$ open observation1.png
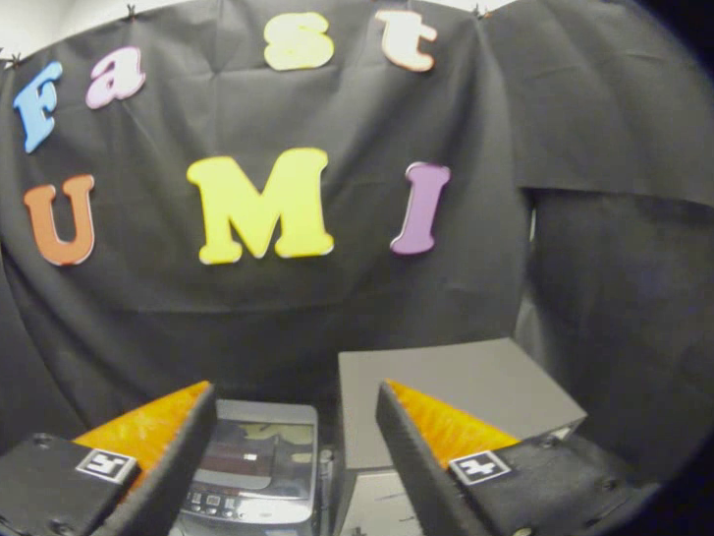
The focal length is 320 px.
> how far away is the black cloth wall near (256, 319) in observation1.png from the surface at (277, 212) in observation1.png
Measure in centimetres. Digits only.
23.0
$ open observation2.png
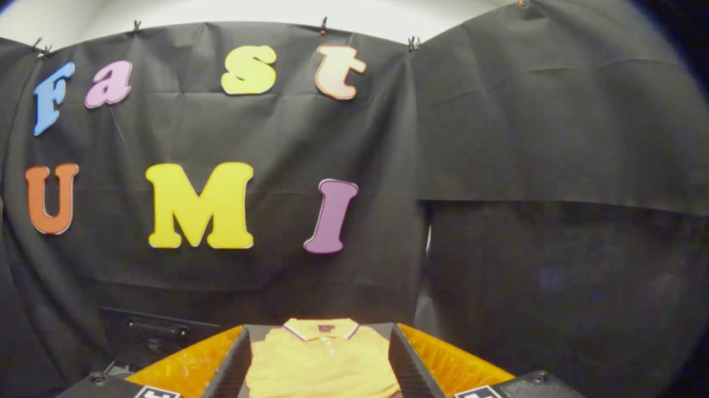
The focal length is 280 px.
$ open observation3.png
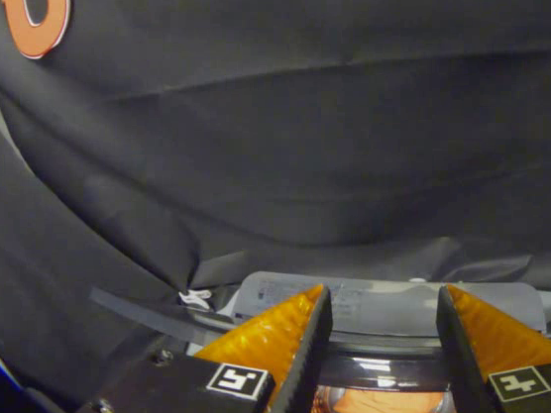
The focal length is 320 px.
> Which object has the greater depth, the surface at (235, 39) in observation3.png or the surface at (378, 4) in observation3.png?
surface at (235, 39) in observation3.png
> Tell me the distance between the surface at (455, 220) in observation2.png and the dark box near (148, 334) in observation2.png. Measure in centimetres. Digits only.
97.8
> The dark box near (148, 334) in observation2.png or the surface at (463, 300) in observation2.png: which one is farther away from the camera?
surface at (463, 300) in observation2.png
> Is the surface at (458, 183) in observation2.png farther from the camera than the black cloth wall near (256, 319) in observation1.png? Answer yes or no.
yes
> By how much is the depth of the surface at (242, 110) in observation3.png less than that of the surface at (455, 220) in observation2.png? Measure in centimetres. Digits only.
51.0
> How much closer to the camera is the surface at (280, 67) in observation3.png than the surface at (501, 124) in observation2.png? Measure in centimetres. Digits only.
43.4
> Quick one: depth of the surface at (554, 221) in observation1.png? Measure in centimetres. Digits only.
61.2
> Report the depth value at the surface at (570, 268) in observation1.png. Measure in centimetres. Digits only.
60.0
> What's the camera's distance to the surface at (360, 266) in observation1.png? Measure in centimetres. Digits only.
55.4
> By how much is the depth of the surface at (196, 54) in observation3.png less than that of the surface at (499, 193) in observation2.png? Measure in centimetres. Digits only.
41.7
